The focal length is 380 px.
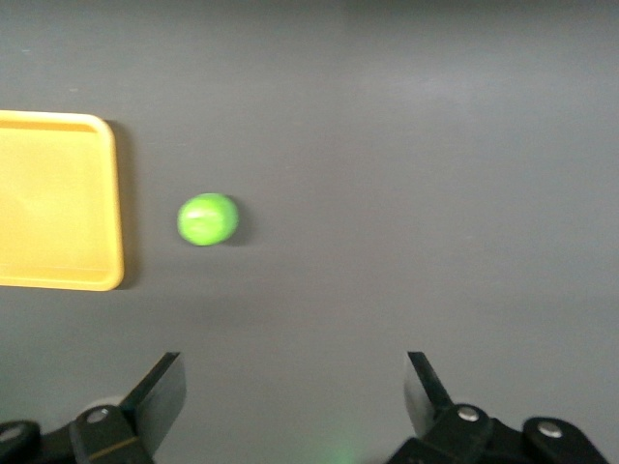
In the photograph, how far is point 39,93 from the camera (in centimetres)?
54.9

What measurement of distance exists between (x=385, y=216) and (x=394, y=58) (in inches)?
8.75

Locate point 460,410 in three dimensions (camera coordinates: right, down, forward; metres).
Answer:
(0.043, 0.051, 0.107)

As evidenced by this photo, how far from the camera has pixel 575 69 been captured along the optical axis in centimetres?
51.0

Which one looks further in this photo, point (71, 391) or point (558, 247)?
point (71, 391)

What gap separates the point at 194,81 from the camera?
53.6 cm

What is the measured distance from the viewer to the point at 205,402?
647 mm

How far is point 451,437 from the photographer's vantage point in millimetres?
95

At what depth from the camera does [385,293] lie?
590 millimetres

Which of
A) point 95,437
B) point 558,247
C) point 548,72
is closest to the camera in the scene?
point 95,437

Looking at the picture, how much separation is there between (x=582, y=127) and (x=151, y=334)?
73.4cm

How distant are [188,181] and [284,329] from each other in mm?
279

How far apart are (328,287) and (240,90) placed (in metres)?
0.32

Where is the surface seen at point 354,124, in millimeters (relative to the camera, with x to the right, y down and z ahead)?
(61, -157, 539)

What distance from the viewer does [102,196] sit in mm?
577

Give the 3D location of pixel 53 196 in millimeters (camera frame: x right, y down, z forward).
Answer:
(-405, -58, 581)

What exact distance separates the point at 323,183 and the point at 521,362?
0.43 m

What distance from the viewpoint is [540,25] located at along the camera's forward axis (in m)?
0.50

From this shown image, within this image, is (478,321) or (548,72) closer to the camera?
(548,72)

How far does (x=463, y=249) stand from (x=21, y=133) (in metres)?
0.70

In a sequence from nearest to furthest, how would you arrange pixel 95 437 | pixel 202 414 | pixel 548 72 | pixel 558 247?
pixel 95 437
pixel 548 72
pixel 558 247
pixel 202 414

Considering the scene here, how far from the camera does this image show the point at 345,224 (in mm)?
570
